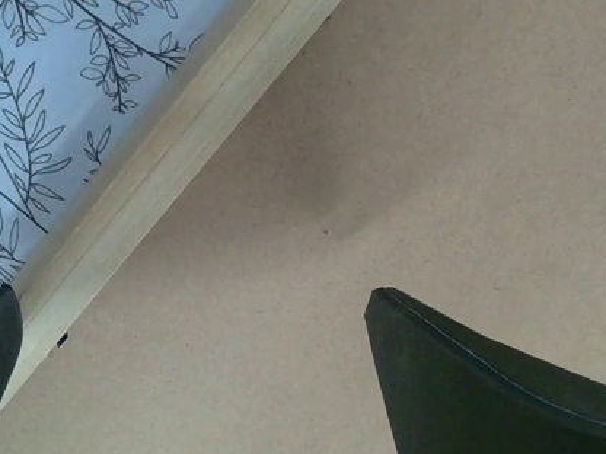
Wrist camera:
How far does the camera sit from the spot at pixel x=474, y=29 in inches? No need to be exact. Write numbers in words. seven inches
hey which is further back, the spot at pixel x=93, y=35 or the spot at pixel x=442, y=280 the spot at pixel x=442, y=280
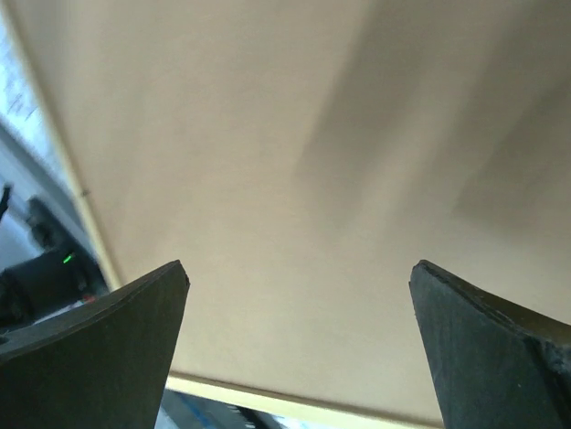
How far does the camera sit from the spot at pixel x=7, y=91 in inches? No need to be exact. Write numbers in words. seventeen inches
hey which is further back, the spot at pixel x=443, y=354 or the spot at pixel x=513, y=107 the spot at pixel x=513, y=107
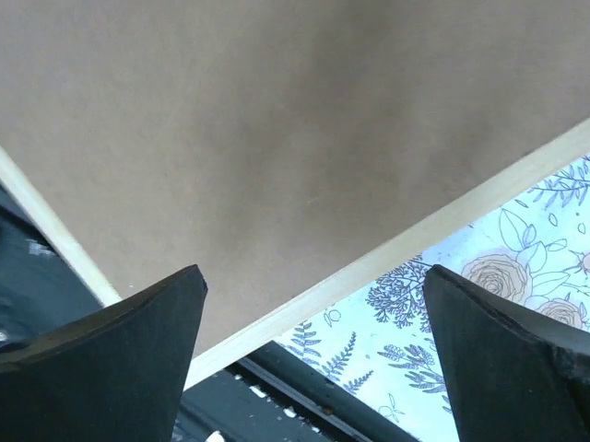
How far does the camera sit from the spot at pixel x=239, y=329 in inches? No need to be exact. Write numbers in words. nine inches
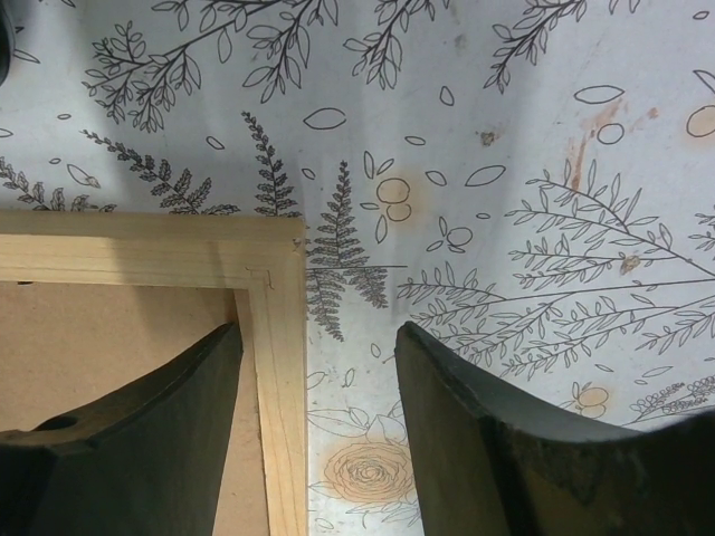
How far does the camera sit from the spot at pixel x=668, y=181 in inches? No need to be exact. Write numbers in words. five inches
